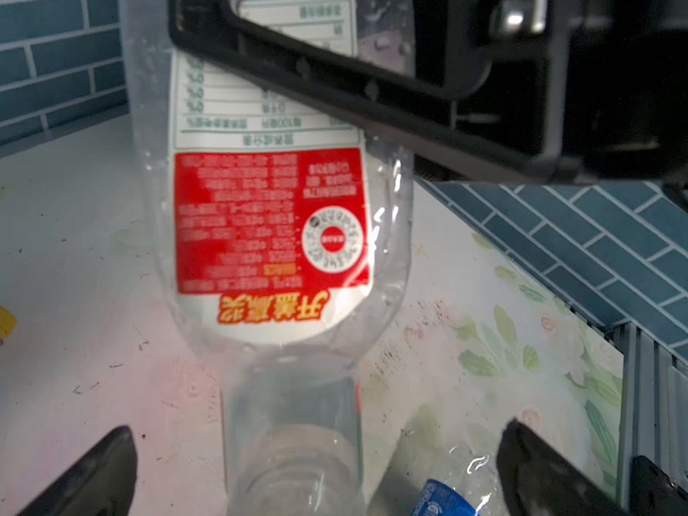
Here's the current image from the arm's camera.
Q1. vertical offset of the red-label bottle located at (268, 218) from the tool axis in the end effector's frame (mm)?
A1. 46 mm up

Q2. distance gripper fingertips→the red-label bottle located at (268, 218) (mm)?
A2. Approx. 52 mm

